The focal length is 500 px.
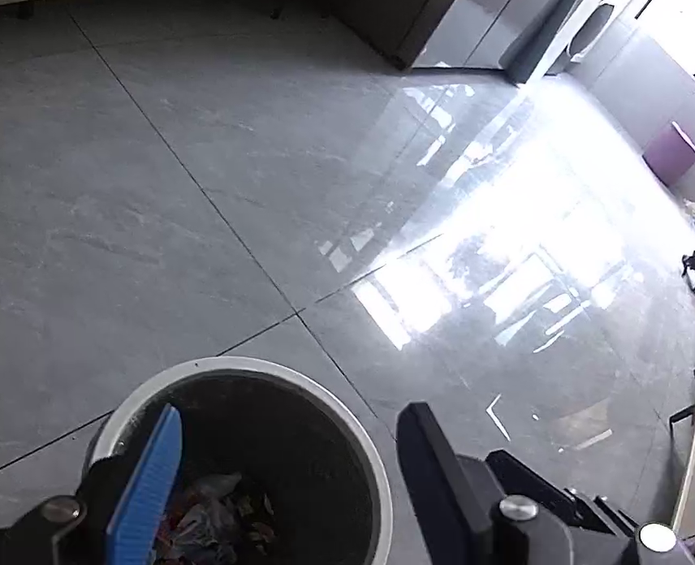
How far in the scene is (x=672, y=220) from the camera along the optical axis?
256.3cm

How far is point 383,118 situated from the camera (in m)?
1.350

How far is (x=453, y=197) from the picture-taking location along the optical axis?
50.52 inches

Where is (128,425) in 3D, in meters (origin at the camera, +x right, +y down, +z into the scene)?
(-0.163, 0.109, 0.340)

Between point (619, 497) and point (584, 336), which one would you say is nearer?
point (619, 497)

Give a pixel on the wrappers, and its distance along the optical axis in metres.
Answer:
[210,528], 0.469 metres

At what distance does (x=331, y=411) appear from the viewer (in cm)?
43.0

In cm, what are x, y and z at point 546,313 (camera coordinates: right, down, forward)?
(51.0, 7.8, 120.1)

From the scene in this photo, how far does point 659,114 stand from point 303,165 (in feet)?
10.519

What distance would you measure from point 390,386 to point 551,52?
215.8cm

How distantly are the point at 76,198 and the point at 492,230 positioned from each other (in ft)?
3.294

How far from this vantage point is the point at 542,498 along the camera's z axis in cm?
21.5

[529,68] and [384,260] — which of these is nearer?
[384,260]

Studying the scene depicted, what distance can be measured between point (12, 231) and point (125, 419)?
491mm

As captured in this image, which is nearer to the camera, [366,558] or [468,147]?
[366,558]

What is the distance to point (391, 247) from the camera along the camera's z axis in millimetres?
1039

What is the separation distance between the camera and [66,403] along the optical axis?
0.550 meters

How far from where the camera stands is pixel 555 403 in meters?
1.029
